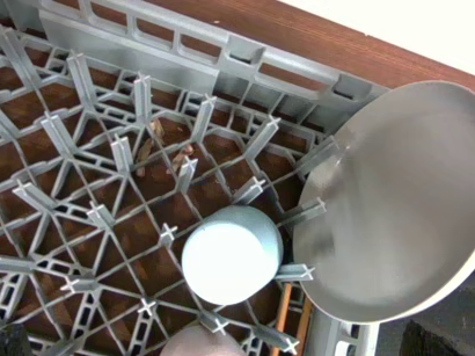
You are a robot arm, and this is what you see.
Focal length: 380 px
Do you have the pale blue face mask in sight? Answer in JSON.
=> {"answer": false}
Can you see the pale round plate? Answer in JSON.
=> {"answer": true}
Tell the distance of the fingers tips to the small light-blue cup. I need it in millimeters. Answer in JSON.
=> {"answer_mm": 159}
